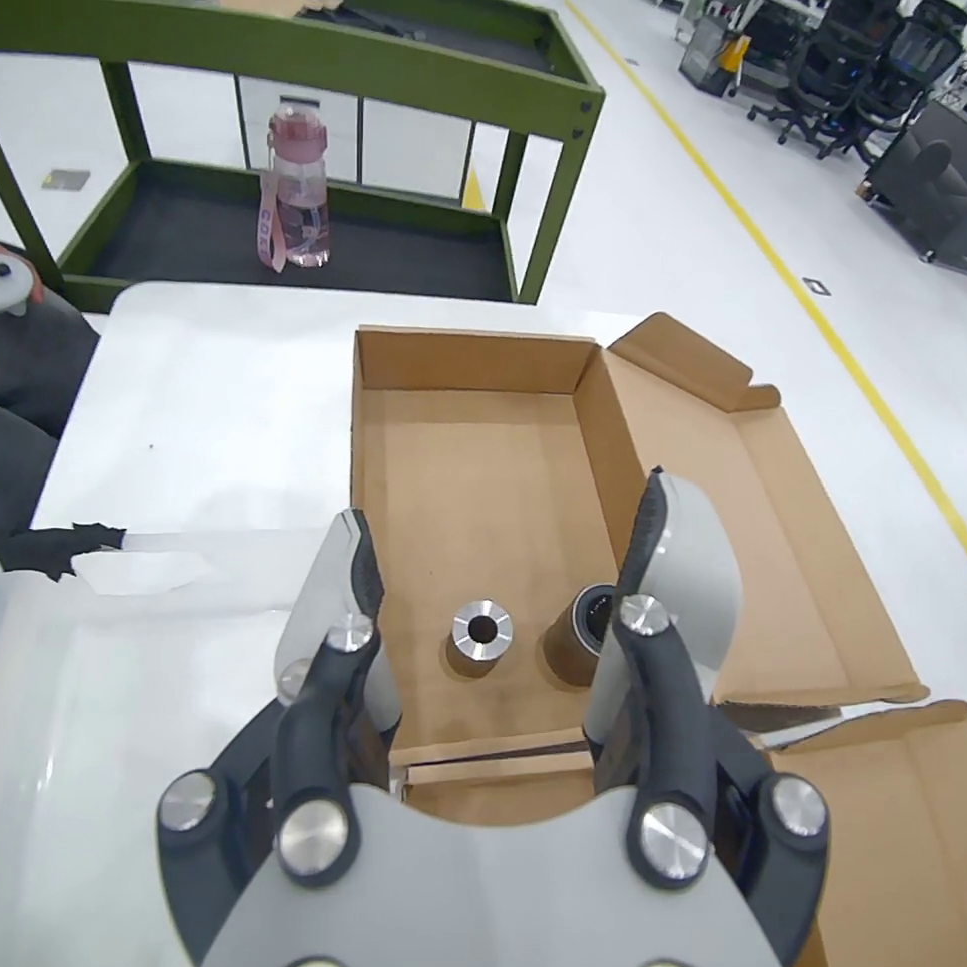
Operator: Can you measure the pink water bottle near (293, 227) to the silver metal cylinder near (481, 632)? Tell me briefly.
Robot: approx 0.754 m
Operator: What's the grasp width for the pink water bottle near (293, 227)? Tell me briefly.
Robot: Somewhere near 0.093 m.
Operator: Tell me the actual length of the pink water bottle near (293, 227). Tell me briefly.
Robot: 0.222 m.
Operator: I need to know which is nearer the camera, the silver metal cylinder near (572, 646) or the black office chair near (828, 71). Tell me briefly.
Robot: The silver metal cylinder is closest.
